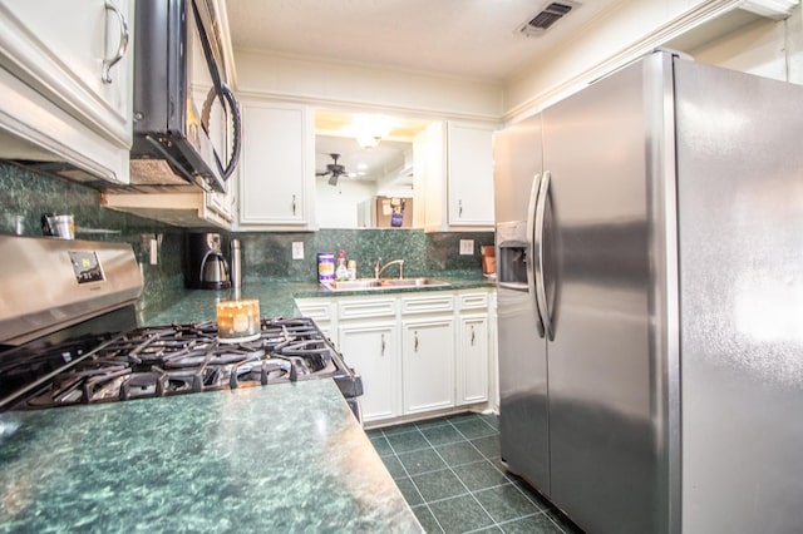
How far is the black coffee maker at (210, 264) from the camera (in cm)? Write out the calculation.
Edge pixels: (208, 231), (208, 289)
Physical span ~ 33.9 cm
Span in the image = 289 - 231 = 58 px
Focal length ~ 390 px
Distance = focal length * physical span / span in the image = 390 * 33.9 / 58 = 227.9 cm
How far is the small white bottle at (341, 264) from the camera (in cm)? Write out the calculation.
Edge pixels: (342, 248), (342, 280)
Physical span ~ 23.7 cm
Span in the image = 280 - 248 = 32 px
Distance = focal length * physical span / span in the image = 390 * 23.7 / 32 = 288.8 cm
